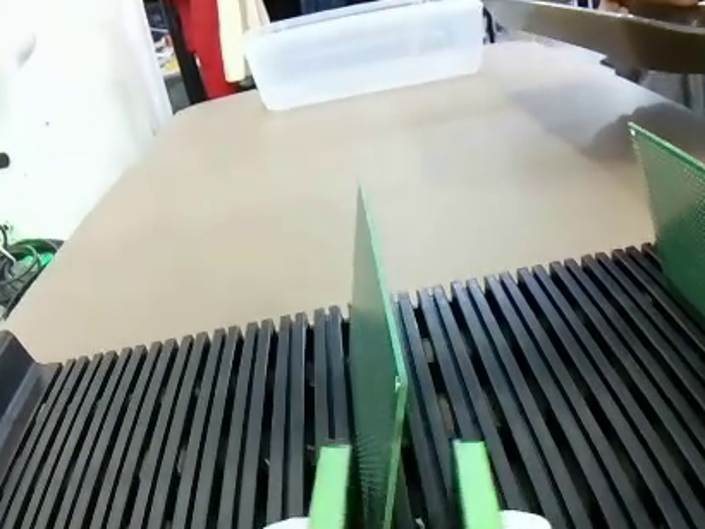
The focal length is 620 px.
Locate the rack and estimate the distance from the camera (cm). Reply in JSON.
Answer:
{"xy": [188, 464], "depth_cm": 19.9}

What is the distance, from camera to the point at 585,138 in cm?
49.2

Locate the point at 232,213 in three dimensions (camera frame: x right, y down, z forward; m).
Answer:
(-0.093, -0.040, 0.476)

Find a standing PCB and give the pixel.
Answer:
[377, 380]

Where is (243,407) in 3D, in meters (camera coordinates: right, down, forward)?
(-0.041, 0.053, 0.223)

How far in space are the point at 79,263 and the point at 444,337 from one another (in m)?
0.333

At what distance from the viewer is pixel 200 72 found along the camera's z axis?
2.095 meters

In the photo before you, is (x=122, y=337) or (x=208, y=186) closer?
(x=122, y=337)

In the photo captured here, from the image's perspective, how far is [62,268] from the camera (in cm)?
46.0

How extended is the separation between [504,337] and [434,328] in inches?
1.15

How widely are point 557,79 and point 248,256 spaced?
0.490 m

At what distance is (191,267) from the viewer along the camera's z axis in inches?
15.86

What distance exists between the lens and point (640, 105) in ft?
1.843

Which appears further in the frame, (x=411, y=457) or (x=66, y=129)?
(x=66, y=129)

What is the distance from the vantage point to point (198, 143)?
738 mm

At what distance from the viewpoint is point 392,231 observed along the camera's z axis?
0.387 metres

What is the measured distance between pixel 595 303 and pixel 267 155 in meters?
0.427

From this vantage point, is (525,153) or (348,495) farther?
(525,153)

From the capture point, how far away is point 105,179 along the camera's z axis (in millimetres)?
1962
